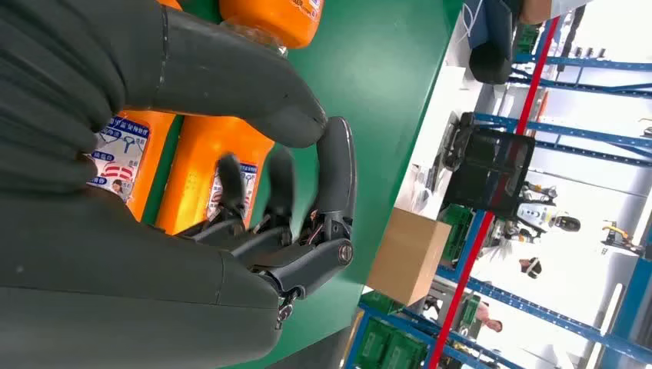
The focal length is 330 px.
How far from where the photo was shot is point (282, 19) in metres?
0.264

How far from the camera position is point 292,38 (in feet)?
0.928

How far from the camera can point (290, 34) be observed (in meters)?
0.278
